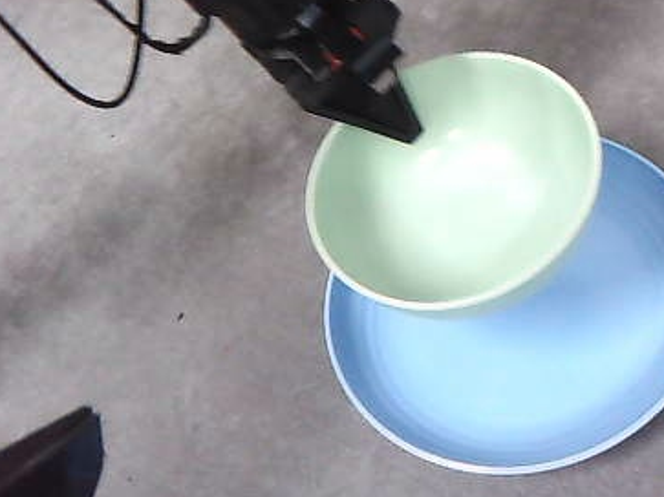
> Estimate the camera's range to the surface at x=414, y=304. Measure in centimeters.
roughly 35.9 centimeters
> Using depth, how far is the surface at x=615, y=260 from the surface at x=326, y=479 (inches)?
roughly 7.4 inches
